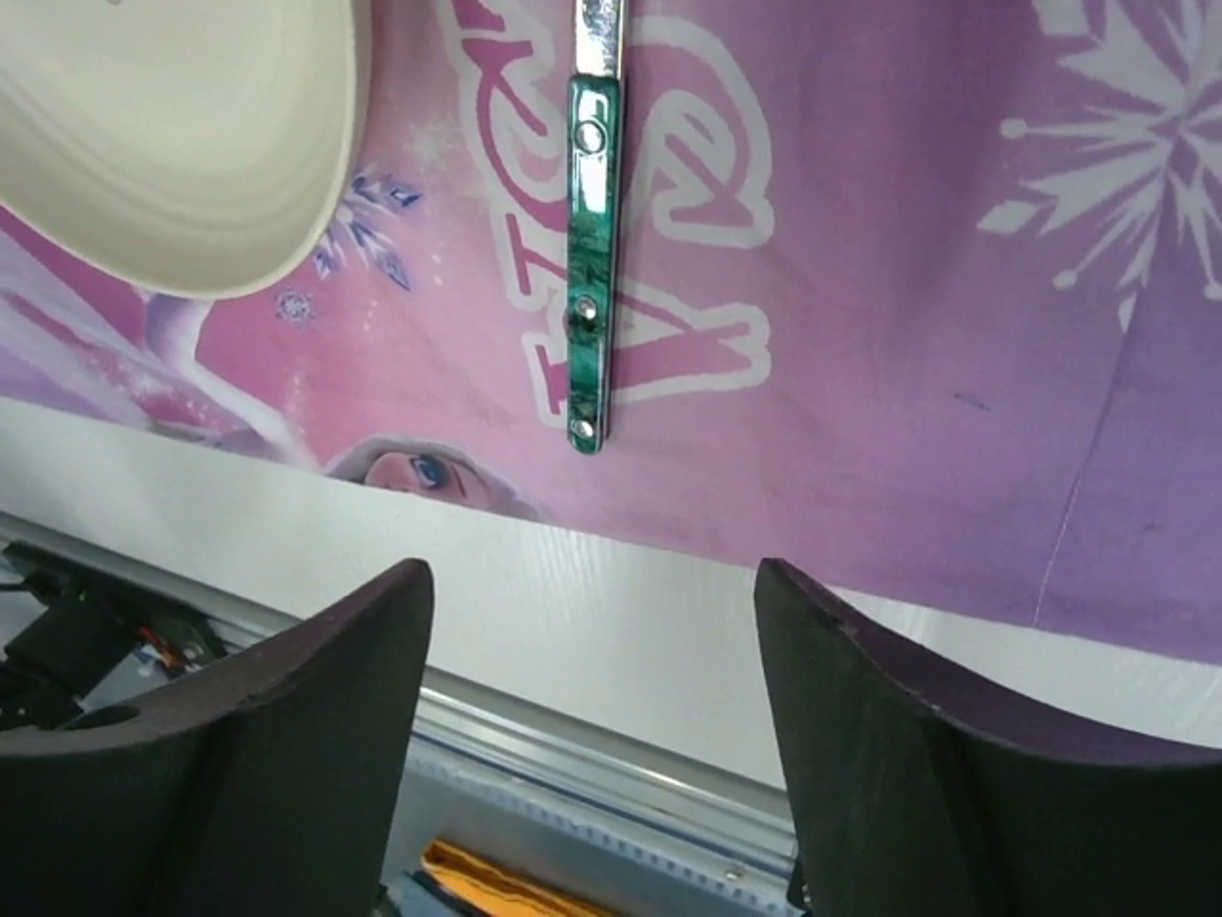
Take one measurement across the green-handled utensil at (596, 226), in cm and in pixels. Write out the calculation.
Real size ≈ 1.3 cm
Opposite edges: (567, 226), (619, 227)
Size in pixels = √((619 − 567)² + (227 − 226)²) = 52 px
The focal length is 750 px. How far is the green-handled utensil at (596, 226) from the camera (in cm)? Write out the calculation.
Distance from the camera = focal length × real size ÷ size in pixels = 750 × 1.3 ÷ 52 = 18.8 cm
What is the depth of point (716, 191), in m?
0.17
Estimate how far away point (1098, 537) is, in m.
0.19
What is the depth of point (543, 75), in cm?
16.9
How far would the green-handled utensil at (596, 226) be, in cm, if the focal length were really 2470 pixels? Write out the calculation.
Distance from the camera = focal length × real size ÷ size in pixels = 2470 × 1.3 ÷ 52 = 61.8 cm
